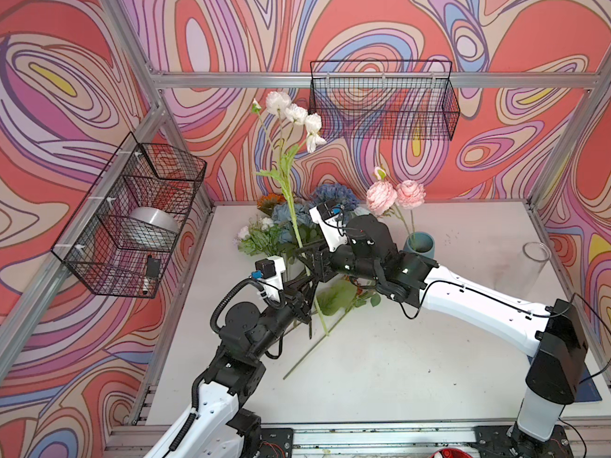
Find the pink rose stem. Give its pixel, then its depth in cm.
(383, 198), 74.3 cm
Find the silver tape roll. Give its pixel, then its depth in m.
(152, 227), 0.712 m
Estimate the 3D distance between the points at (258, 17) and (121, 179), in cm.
50.4
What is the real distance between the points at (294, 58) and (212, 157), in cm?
43.5
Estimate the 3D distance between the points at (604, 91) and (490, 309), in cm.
83.2
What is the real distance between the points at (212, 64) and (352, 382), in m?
0.902
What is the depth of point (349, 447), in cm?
75.8
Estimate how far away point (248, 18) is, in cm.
83.6
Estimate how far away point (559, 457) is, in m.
0.729
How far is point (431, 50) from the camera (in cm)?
90.2
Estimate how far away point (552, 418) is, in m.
0.568
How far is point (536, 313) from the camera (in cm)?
47.5
